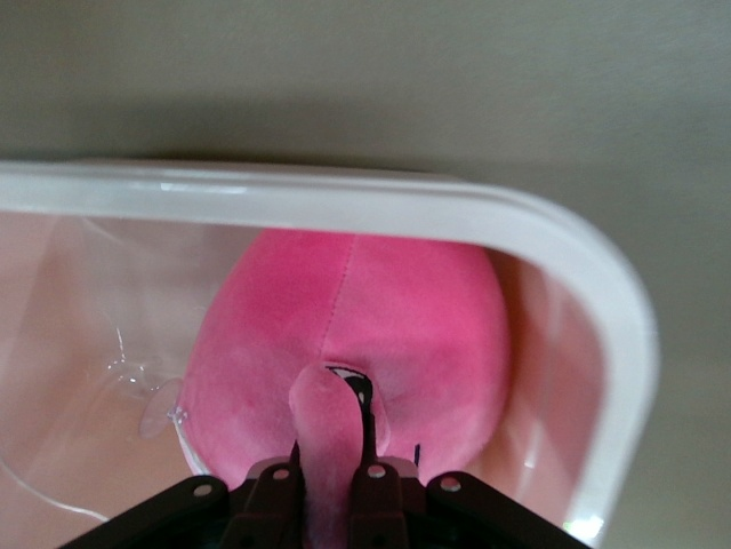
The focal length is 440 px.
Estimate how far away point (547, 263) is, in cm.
11.6
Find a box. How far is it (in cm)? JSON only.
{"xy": [118, 251], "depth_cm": 29.6}
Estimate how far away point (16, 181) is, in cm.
13.0
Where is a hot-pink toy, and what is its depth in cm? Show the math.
Location: (404, 311)
Endpoints: (184, 380), (503, 403)
Size in the image = √((503 - 184)² + (403 - 380)²) = 320 px
Actual size ≈ 13.2 cm
Distance from the camera = focal length · actual size / size in the image = 440 · 13.2 / 320 = 18.1 cm
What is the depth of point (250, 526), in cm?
9.0
